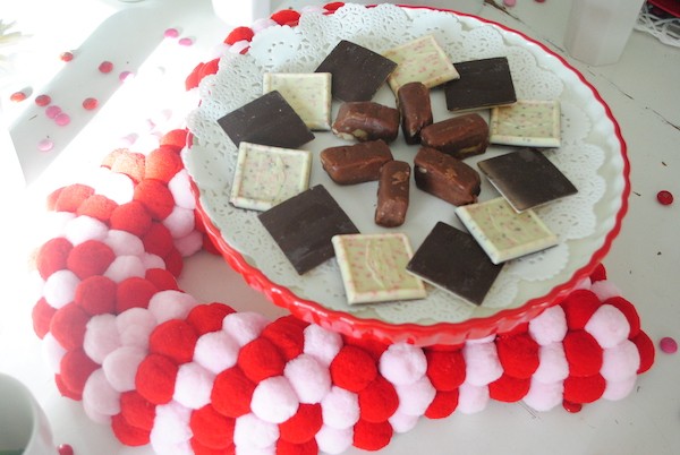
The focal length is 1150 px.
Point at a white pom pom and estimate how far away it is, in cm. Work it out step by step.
Pixel: (171, 305)
Edge pixels: (149, 308), (197, 302)
Span in the image = sqrt((197 - 149)^2 + (308 - 302)^2) = 48 px
Actual span ≈ 2.6 cm
Distance = focal length * actual span / span in the image = 1150 * 2.6 / 48 = 62.3 cm
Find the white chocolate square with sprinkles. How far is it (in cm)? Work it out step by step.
Pixel: (506, 230)
Edge pixels: (456, 213), (557, 243)
Span in the image = sqrt((557 - 456)^2 + (243 - 213)^2) = 105 px
Actual span ≈ 5.4 cm
Distance = focal length * actual span / span in the image = 1150 * 5.4 / 105 = 59.1 cm
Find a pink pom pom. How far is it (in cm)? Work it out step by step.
Pixel: (402, 363)
Edge pixels: (380, 363), (426, 363)
Span in the image = 426 - 380 = 46 px
Actual span ≈ 2.4 cm
Distance = focal length * actual span / span in the image = 1150 * 2.4 / 46 = 60.0 cm
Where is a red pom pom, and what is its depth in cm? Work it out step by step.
Pixel: (209, 317)
Edge pixels: (189, 323), (232, 308)
Span in the image = sqrt((232 - 189)^2 + (323 - 308)^2) = 46 px
Actual span ≈ 2.4 cm
Distance = focal length * actual span / span in the image = 1150 * 2.4 / 46 = 60.0 cm
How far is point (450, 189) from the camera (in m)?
0.606
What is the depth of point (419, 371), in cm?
58.7
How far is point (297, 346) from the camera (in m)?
0.587
